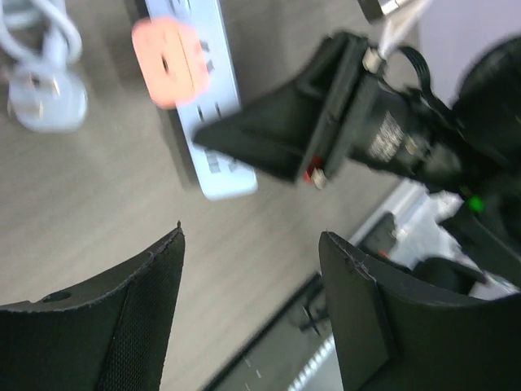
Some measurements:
breadth of the orange socket ... 4 centimetres
further back: the light-blue power strip or the orange socket ... The light-blue power strip
